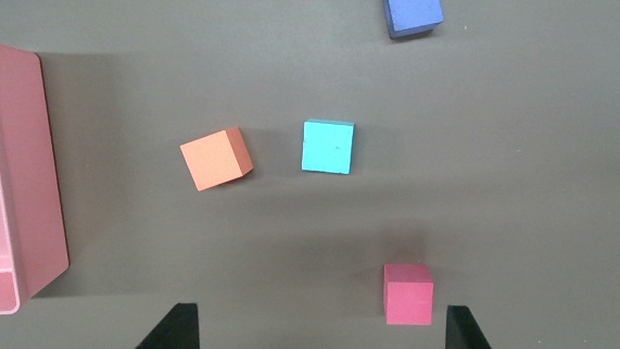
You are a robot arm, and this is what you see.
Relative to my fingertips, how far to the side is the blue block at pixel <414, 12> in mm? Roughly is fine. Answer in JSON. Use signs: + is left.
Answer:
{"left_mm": -83}
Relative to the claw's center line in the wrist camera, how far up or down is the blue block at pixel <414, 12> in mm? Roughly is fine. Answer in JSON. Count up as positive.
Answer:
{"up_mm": 198}
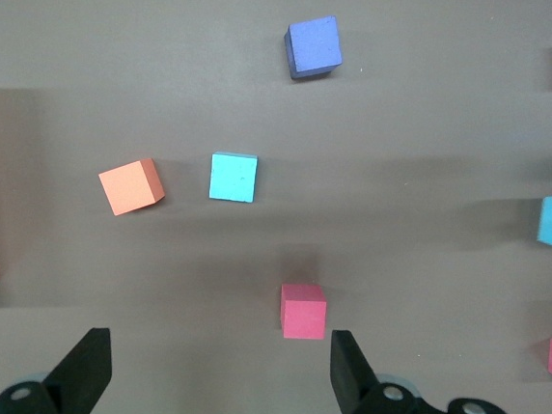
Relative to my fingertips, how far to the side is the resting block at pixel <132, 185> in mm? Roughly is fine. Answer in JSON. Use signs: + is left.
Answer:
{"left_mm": 140}
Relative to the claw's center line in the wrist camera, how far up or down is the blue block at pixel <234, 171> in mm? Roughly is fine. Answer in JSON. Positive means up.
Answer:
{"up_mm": 67}
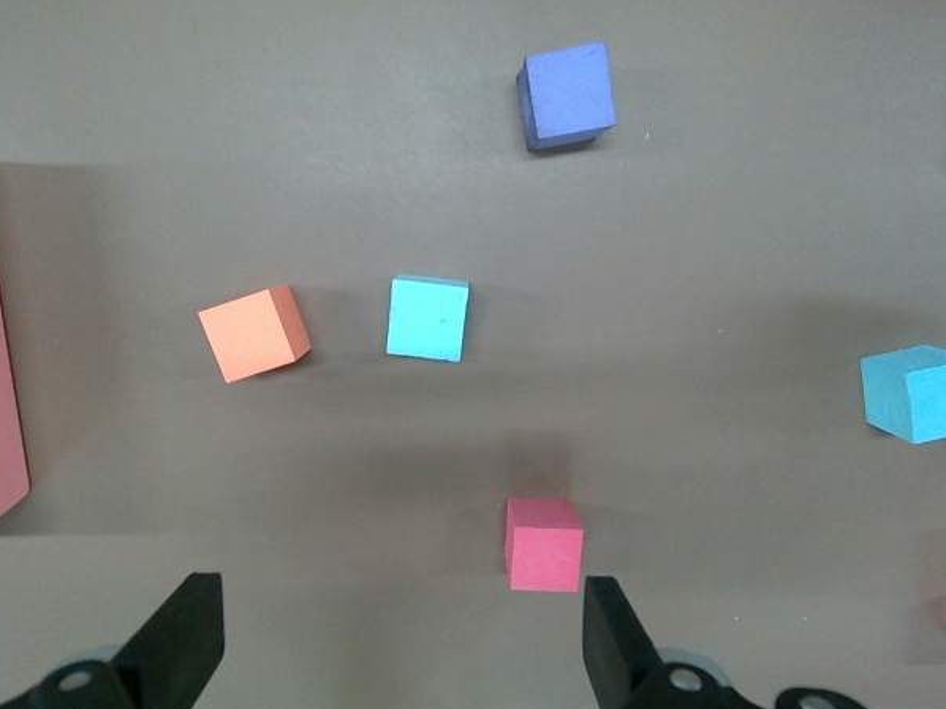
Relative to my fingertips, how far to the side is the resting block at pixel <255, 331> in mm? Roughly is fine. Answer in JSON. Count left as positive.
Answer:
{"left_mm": 137}
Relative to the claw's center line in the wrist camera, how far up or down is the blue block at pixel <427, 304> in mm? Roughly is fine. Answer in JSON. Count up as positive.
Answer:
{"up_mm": 76}
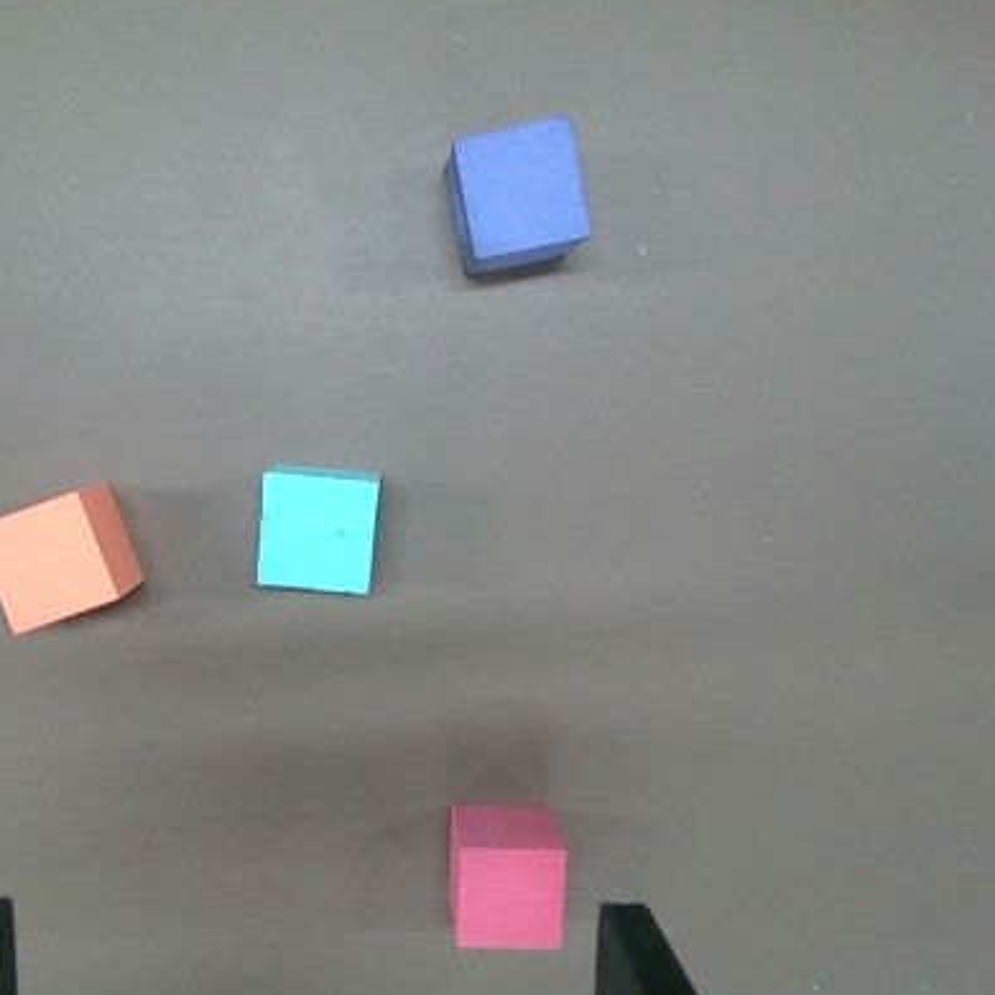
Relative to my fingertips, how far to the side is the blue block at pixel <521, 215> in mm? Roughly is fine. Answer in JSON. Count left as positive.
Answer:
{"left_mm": -83}
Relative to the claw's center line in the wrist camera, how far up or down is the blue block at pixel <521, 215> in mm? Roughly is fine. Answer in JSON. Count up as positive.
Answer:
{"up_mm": 198}
